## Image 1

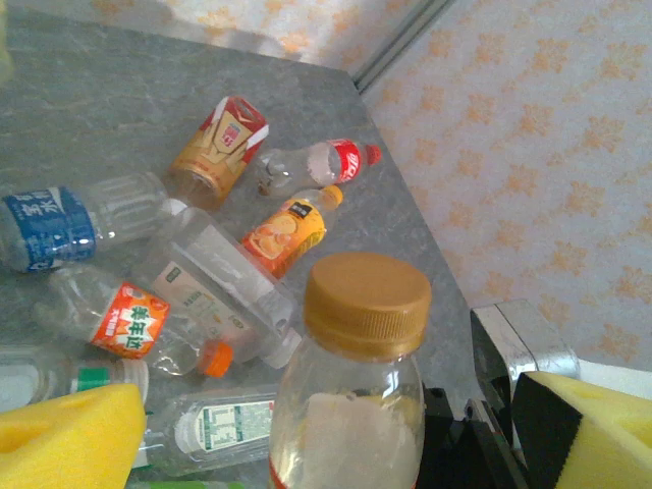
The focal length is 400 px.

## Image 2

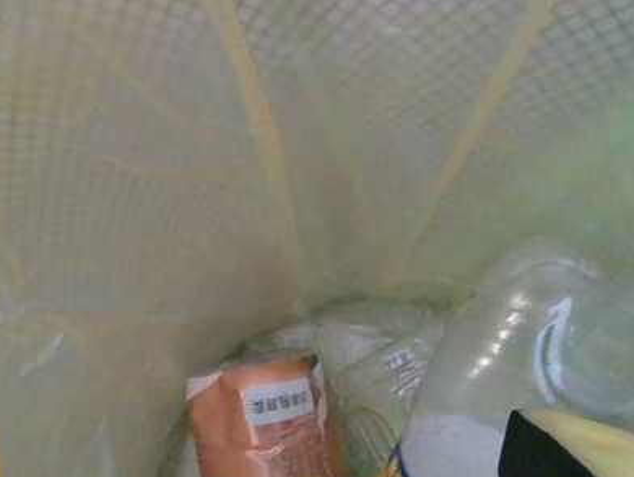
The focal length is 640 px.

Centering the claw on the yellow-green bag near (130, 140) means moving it 2 cm left and 3 cm up.
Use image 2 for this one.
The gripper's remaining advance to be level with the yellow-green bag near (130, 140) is 4 cm.
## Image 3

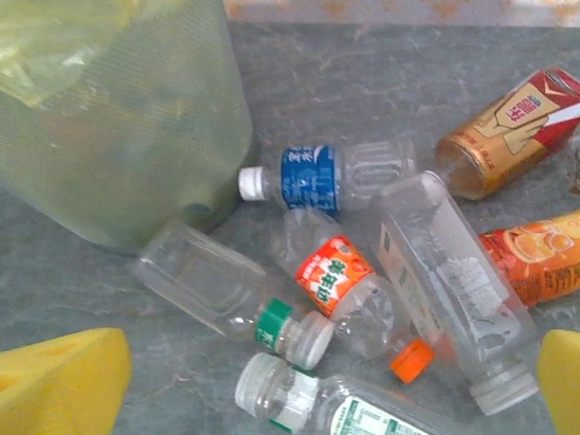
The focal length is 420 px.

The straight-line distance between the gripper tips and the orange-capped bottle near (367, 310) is 21 cm.
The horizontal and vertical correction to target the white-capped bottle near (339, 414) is 0 cm right and 16 cm down.
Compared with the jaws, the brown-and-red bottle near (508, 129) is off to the right.
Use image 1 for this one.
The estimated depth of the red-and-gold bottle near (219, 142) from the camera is 43 cm.
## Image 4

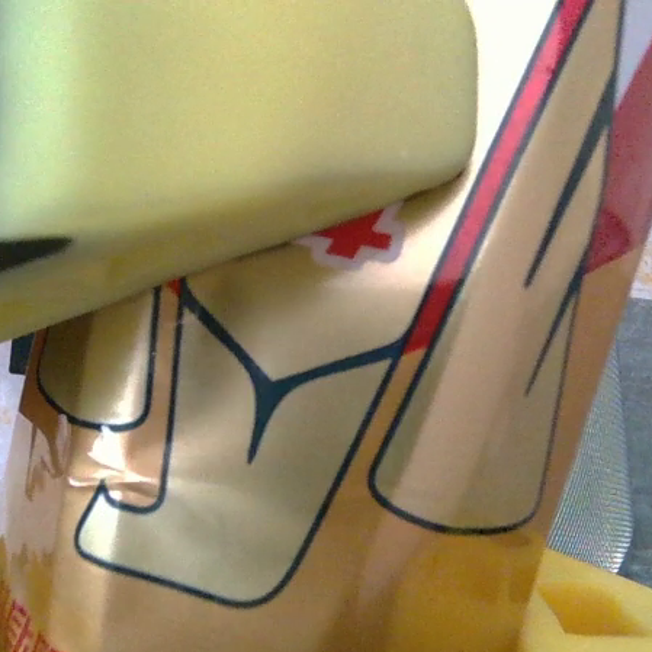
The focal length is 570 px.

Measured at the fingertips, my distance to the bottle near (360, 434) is 5 cm.
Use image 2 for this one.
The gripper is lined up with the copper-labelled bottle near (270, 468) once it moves 1 cm right and 11 cm down.
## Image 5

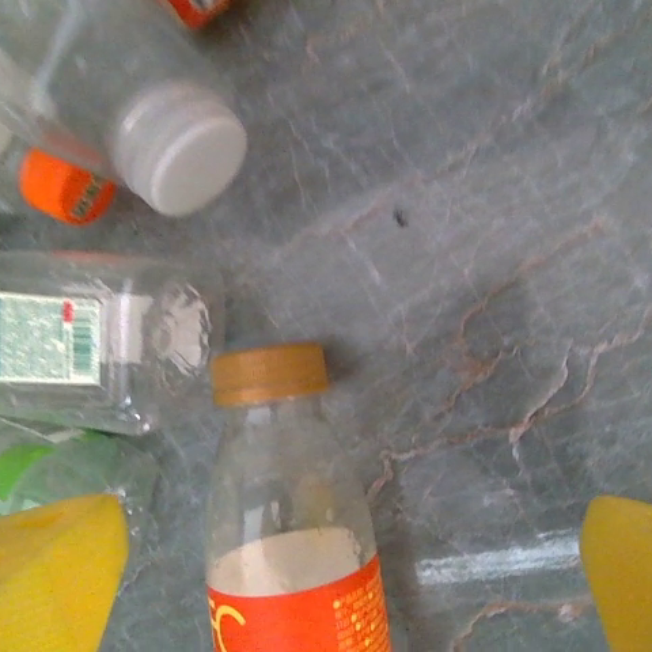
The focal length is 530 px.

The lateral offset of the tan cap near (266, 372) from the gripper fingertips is 3 cm left.
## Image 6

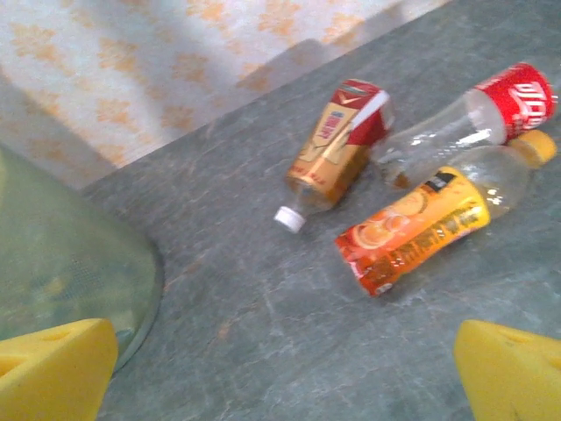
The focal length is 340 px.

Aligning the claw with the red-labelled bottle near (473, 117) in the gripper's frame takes 18 cm right and 1 cm up.
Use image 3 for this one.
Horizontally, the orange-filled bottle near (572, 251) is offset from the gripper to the right.
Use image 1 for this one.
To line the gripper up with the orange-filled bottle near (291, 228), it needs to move 4 cm left.
